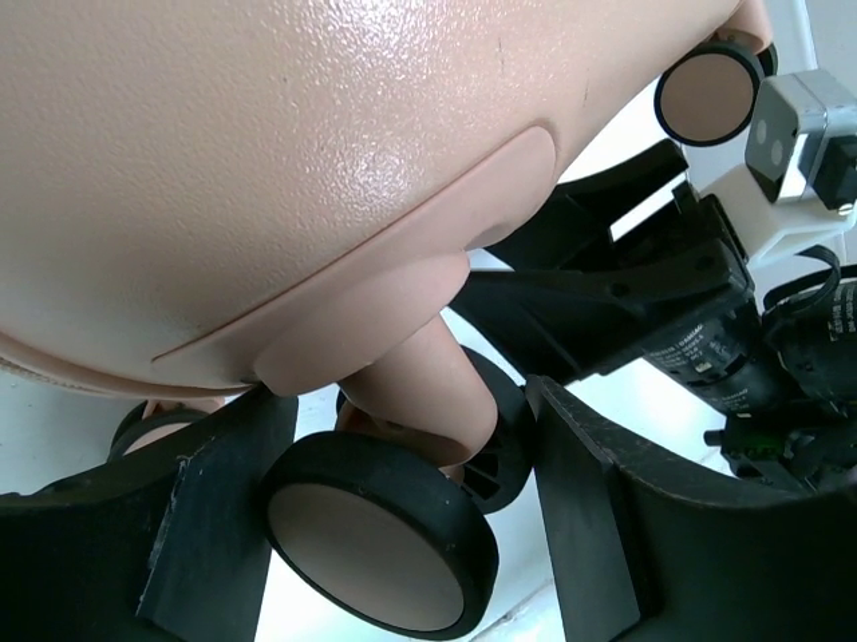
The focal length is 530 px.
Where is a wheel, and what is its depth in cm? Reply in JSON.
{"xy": [364, 518], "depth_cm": 11.0}
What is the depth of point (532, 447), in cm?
13.7
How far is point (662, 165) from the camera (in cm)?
25.0
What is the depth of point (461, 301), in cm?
23.6
